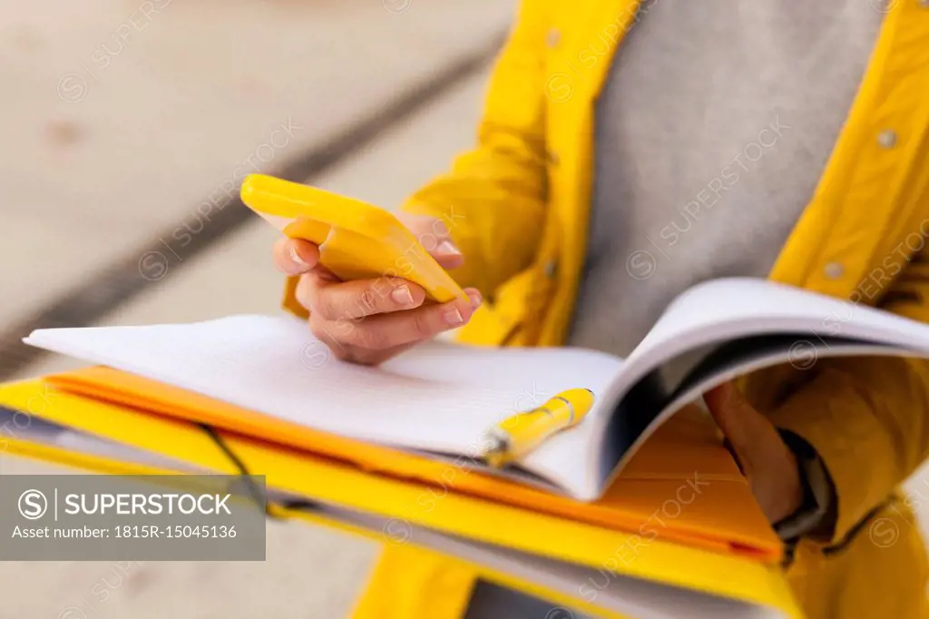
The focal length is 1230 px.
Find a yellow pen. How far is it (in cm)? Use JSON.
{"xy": [534, 427], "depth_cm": 49.0}
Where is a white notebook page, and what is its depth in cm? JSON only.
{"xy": [350, 390], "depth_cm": 55.5}
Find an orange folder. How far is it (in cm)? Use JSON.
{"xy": [630, 506], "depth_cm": 46.9}
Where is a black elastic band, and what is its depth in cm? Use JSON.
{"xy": [249, 481], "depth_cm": 48.9}
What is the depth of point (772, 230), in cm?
70.7
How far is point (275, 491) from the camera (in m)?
0.488
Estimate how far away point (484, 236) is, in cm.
76.1
